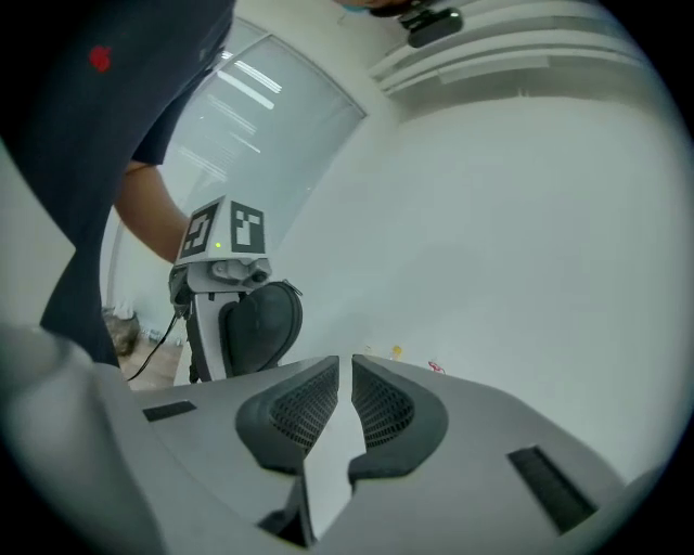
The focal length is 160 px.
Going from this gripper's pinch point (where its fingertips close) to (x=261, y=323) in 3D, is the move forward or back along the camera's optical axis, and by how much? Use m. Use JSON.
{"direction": "forward", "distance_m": 0.027}

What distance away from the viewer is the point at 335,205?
126.3 cm

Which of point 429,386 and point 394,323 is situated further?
point 394,323

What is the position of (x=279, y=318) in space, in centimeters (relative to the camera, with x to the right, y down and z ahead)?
(-5.8, 3.8, 13.5)

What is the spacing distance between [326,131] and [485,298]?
150.0 cm

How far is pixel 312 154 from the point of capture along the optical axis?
1094 millimetres

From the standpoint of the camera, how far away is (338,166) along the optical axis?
119.4 cm

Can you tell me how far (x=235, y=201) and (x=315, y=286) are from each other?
91.4 cm

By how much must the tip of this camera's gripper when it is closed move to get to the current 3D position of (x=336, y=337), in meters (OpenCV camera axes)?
(-0.033, 0.242, 0.629)

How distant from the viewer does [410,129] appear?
1.089 meters

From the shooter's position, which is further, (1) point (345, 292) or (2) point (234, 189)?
(2) point (234, 189)

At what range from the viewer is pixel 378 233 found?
32.97 inches

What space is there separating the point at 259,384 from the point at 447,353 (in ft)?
1.723

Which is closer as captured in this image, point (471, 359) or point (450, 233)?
point (471, 359)

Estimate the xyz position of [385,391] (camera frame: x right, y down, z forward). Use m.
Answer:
(0.020, 0.058, 0.070)

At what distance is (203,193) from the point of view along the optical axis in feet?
2.772

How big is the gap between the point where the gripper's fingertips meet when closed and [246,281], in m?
0.130

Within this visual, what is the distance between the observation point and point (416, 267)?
0.610m

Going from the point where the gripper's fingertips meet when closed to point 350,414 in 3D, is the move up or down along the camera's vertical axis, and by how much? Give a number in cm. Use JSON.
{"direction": "down", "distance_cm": 39.8}

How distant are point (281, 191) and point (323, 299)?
2.828 feet

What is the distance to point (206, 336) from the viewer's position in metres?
0.117

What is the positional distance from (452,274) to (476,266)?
8.4 centimetres

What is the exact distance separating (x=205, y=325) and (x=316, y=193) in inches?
50.42

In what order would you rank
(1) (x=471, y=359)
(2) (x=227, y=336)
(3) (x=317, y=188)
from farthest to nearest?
(3) (x=317, y=188) > (1) (x=471, y=359) > (2) (x=227, y=336)

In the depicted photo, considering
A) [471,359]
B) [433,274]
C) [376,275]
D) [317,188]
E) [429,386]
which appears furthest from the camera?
[317,188]

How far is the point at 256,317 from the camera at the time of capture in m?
0.135

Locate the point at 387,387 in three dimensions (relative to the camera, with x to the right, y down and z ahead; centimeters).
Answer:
(2.1, 5.5, 6.9)
